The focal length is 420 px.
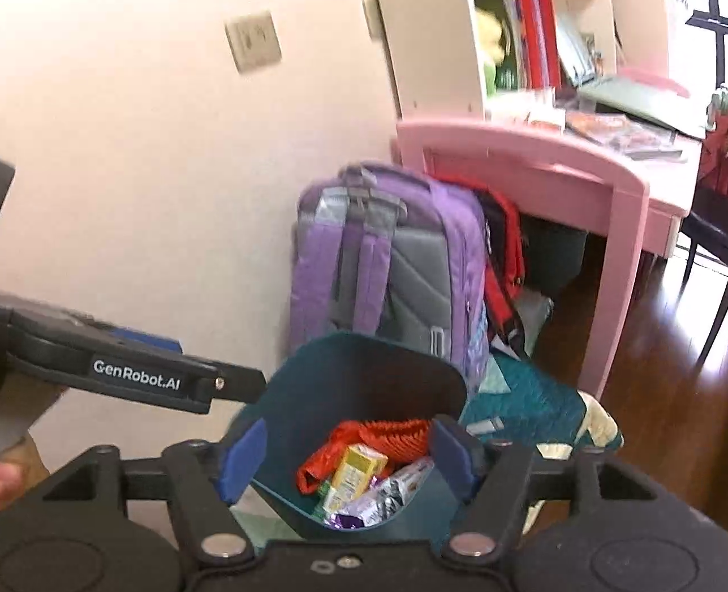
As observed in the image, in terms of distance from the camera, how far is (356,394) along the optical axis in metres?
0.58

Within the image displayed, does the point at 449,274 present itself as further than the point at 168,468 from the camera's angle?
Yes

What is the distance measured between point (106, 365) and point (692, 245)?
6.327 ft

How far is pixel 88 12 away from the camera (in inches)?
14.61

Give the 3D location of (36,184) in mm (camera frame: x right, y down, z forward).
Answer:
(-422, -155, 411)

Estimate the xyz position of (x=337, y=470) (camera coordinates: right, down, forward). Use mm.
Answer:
(-34, 229, 522)

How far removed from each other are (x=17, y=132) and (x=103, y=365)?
47.4cm

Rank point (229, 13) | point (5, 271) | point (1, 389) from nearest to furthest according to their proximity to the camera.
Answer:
point (1, 389) < point (5, 271) < point (229, 13)

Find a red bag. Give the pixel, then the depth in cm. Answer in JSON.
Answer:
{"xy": [501, 246], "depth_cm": 73.9}

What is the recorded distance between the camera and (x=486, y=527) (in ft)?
0.19

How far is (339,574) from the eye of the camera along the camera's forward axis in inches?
1.93

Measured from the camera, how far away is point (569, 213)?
661 millimetres

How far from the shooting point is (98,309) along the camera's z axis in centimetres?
52.8

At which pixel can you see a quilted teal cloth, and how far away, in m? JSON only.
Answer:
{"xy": [529, 410], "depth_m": 0.703}

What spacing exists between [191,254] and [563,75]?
1053 mm

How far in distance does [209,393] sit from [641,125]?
1059 mm

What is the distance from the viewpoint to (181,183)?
57.1cm

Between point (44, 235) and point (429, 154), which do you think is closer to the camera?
point (44, 235)

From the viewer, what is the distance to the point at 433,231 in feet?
1.80
